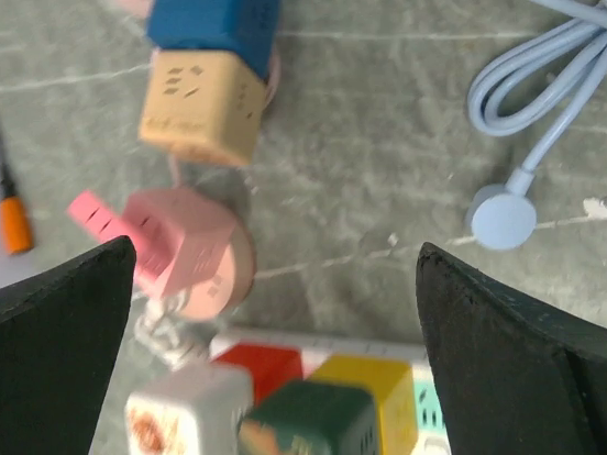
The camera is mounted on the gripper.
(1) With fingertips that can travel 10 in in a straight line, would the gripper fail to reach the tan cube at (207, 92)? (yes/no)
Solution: No.
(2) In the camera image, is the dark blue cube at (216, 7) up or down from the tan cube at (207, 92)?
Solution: Up.
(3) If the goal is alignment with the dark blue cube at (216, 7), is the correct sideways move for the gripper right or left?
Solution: Left.
